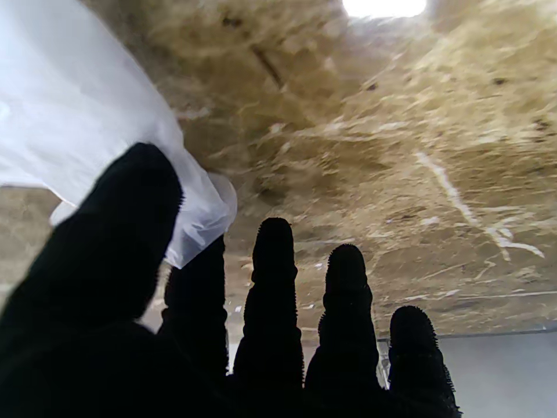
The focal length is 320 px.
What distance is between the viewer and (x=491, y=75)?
0.113m

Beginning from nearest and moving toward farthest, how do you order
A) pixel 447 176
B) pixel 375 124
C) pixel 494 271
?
pixel 375 124 → pixel 447 176 → pixel 494 271

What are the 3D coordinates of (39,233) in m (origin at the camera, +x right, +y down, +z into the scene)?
(-0.134, 0.014, 0.165)

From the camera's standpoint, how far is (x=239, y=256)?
210mm

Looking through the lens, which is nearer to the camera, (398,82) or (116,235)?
(116,235)

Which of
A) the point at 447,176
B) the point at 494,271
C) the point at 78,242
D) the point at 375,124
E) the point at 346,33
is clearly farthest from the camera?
the point at 494,271

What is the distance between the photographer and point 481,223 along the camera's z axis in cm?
20.1

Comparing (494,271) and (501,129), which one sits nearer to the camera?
(501,129)

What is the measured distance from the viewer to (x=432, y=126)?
0.425 feet

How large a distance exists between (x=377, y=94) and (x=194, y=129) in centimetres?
6.7

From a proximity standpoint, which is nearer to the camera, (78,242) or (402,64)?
(78,242)

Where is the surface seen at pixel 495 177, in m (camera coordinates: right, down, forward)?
(0.104, -0.015, 0.162)

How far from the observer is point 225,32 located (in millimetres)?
90

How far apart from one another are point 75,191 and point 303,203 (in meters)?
0.106

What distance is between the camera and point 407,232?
0.665ft

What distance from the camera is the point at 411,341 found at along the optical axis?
0.420ft

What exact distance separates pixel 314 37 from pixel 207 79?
3.5 cm

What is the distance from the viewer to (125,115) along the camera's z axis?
3.87 inches

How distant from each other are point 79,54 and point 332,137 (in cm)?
9.0

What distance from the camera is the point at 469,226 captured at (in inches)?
7.94

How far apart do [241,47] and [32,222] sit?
0.143 meters

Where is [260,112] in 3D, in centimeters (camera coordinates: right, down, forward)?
(-0.7, -3.5, 11.5)

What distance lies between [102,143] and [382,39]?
3.83 inches
